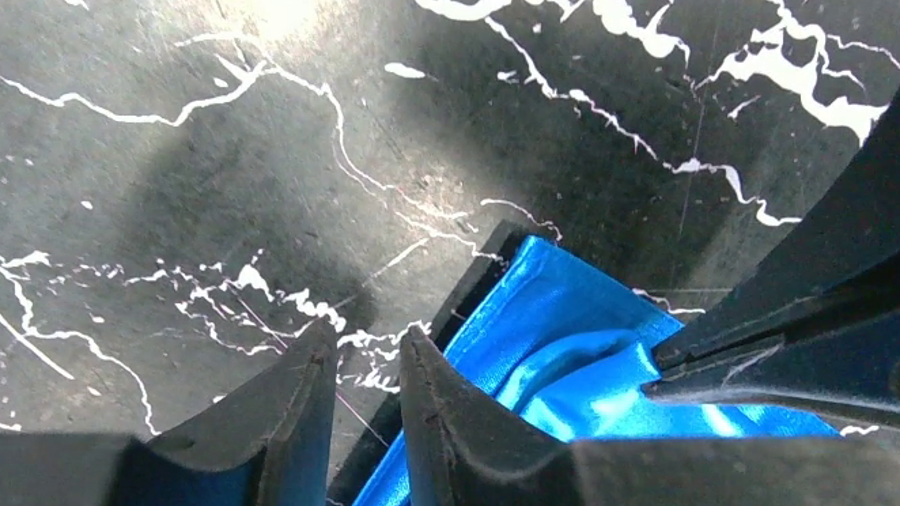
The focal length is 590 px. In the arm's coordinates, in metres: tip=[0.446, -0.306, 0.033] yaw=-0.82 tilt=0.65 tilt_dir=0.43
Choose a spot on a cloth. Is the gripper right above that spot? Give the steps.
Cloth: at (551, 346)
Spot straight below the gripper: (351, 310)
Gap right in the image ≈ 0.058 m
Gap up in the image ≈ -0.014 m
Image right, in the arm's axes = (cos(yaw), sin(yaw)) = (cos(-0.82), sin(-0.82)) = (0.682, -0.731)
Image up, in the arm's axes = (-sin(yaw), cos(yaw)) = (0.731, 0.682)
Move = gap right * image right + gap up * image up = 0.058 * (0.682, -0.731) + (-0.014) * (0.731, 0.682) = (0.029, -0.052) m
Goal = tip + move = (0.446, -0.306) + (0.029, -0.052) = (0.475, -0.358) m
Length of the move = sqrt(0.029^2 + (-0.052)^2) = 0.060 m
Lined up (within 0.02 m)? 0.060 >= 0.02, so no
